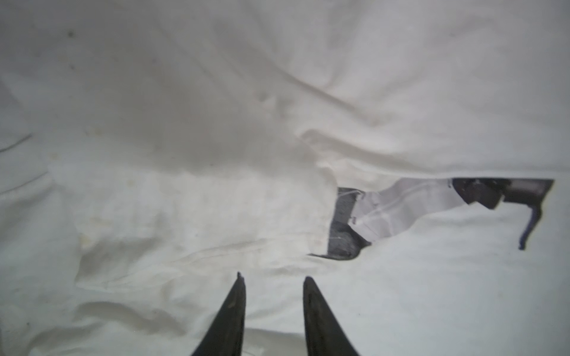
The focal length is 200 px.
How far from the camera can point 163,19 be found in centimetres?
12.2

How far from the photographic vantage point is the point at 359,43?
13.4cm

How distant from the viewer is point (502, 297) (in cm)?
20.4

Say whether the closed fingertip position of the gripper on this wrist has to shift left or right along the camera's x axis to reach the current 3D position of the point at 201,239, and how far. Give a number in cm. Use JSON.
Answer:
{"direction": "left", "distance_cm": 5.7}

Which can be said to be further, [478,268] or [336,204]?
[478,268]

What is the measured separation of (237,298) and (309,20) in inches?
5.95

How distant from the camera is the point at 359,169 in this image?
15.6 cm

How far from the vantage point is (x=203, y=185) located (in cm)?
14.7

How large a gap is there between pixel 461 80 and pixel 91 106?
0.26 m

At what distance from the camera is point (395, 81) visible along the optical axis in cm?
14.2

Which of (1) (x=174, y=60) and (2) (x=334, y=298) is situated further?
(2) (x=334, y=298)

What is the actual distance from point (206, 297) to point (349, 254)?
12.8 centimetres

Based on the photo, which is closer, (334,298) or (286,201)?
(286,201)

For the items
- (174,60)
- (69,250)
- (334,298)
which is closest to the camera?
(174,60)

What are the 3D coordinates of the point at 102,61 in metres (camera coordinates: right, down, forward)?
(-0.106, -0.064, 0.124)

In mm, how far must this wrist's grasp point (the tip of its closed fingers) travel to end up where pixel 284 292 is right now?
98

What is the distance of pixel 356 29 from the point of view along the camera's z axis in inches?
5.21

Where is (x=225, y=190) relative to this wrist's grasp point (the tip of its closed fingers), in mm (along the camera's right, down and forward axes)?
(-36, -38, 55)

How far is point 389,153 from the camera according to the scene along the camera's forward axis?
0.15 meters

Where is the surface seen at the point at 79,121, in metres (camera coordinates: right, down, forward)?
(-0.127, -0.031, 0.130)

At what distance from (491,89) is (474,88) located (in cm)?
1.4

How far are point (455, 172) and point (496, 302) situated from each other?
0.504 feet

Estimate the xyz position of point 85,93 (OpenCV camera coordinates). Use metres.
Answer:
(-0.120, -0.046, 0.127)

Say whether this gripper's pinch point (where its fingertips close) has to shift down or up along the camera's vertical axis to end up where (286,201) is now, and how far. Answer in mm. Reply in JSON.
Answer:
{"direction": "up", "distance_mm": 30}

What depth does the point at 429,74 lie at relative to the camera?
0.470 feet

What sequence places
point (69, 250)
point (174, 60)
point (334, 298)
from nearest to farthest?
point (174, 60)
point (69, 250)
point (334, 298)

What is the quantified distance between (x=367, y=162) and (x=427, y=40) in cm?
8.7
